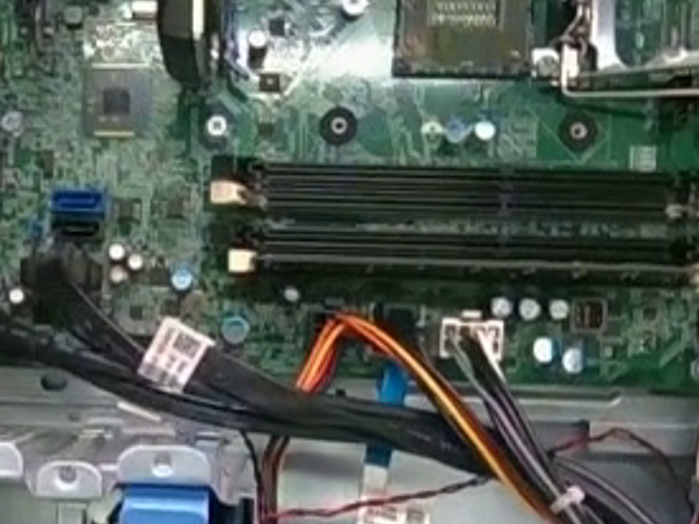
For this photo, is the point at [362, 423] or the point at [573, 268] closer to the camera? the point at [362, 423]
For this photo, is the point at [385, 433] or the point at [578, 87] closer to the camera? the point at [385, 433]
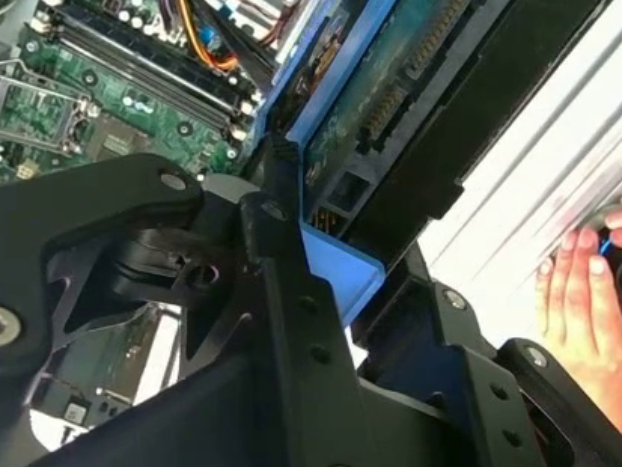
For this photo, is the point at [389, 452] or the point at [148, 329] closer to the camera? the point at [389, 452]
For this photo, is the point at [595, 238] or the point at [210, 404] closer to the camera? the point at [210, 404]
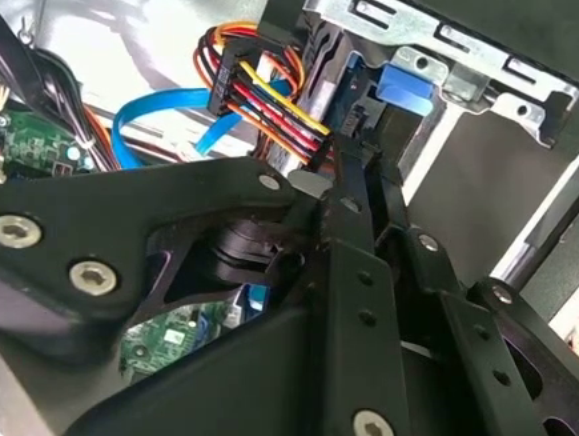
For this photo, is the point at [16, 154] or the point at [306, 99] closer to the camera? the point at [306, 99]
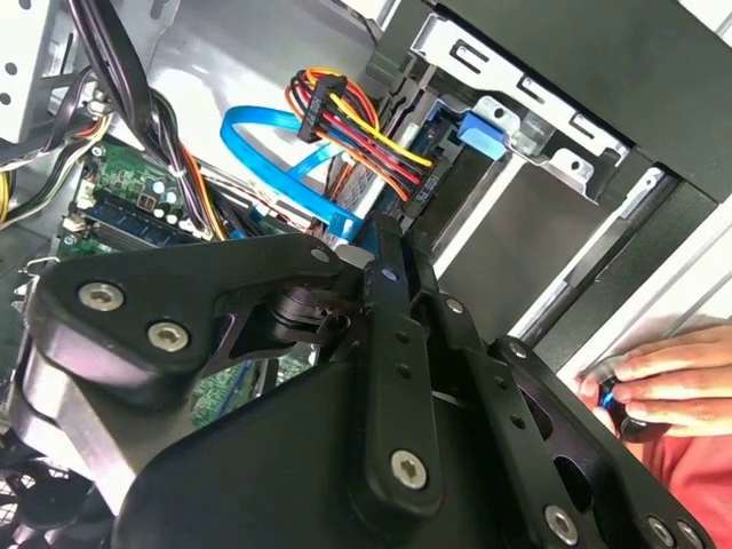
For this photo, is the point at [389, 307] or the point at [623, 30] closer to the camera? the point at [389, 307]
